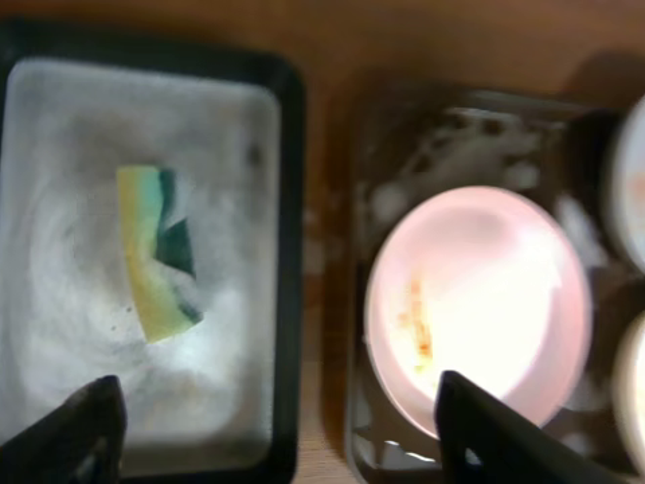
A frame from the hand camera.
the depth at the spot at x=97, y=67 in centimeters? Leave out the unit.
26.5

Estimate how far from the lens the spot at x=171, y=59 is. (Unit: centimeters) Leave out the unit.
26.9

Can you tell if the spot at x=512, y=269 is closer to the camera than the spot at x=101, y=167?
no

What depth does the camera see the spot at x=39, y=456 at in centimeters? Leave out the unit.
6.0

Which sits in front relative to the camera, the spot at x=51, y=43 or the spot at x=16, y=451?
spot at x=16, y=451

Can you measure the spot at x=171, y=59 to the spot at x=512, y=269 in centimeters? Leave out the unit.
29.7

